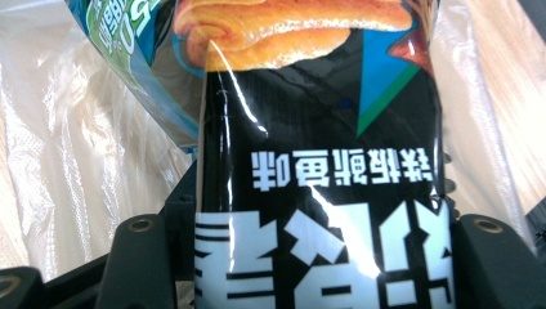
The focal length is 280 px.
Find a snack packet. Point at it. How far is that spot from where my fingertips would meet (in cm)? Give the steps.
Where the fingertips would meet: at (294, 170), depth ≈ 11.2 cm
Snack packet: at (322, 161), depth ≈ 6.3 cm
Forward = object depth − fingertip depth = 6.3 − 11.2 = -4.9 cm
Right of the fingertips ≈ 0.2 cm
Down from the fingertips ≈ -0.5 cm
Straight-line distance = √(forward² + right² + down²) = √((-4.9)² + 0.2² + (-0.5)²) = 4.9 cm
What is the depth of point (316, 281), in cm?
6.0
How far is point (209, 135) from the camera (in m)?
0.062
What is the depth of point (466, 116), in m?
0.162
